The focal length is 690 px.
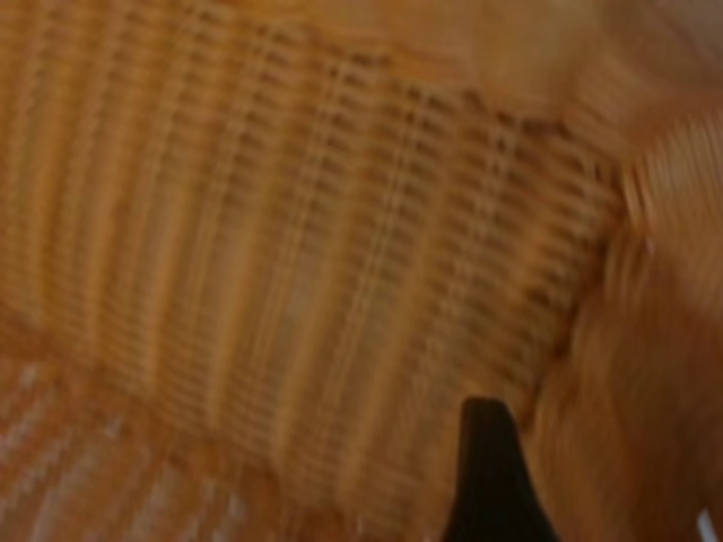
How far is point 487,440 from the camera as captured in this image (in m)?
0.106

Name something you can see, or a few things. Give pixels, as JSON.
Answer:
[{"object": "woven wall", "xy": [284, 260]}]

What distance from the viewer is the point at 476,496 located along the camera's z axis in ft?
0.301

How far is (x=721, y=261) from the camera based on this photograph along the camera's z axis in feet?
0.499

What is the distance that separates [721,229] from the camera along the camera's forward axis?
152 millimetres

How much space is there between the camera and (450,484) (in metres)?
0.191
